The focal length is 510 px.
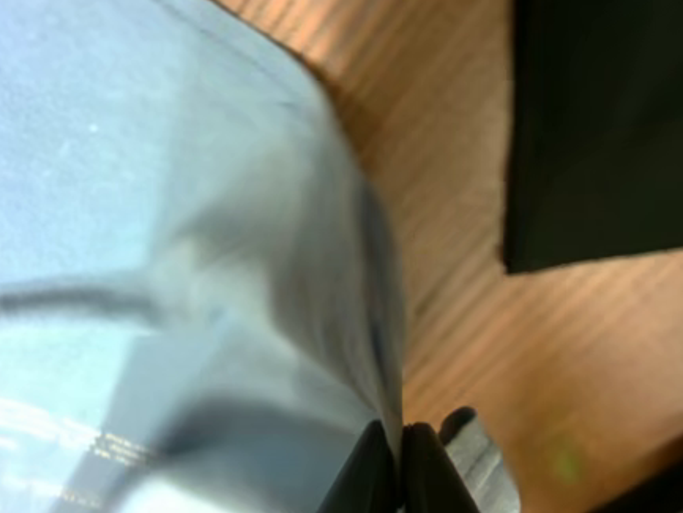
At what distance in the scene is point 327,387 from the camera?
23.2cm

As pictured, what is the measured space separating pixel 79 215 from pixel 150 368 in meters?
0.082

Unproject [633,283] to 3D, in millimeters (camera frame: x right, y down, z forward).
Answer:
(130, 12, 214)

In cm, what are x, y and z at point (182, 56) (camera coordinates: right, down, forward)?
(-5.2, -6.7, 17.7)

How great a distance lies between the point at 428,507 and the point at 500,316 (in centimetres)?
18.0

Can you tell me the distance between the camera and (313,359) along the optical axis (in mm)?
228

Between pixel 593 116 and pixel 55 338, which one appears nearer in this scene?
pixel 593 116

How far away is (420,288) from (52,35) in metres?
0.161

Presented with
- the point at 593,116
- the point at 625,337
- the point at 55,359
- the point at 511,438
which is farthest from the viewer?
the point at 511,438

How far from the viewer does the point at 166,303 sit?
0.233 metres

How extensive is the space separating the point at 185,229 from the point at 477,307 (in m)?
0.129

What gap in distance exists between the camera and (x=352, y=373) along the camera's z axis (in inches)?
8.89

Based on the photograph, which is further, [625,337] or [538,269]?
[625,337]

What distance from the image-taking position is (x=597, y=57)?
0.162 metres

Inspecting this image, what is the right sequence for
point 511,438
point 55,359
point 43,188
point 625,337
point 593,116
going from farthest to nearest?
point 511,438, point 55,359, point 625,337, point 43,188, point 593,116

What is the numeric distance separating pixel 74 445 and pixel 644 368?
30.3 cm

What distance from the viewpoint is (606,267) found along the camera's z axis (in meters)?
0.211

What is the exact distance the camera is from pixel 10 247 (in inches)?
8.81

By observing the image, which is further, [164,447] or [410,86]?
[164,447]

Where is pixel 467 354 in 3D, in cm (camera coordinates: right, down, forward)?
(6.2, 4.8, 24.4)

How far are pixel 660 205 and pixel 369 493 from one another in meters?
0.183

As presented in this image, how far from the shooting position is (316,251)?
211 mm

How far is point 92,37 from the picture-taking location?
0.176 metres
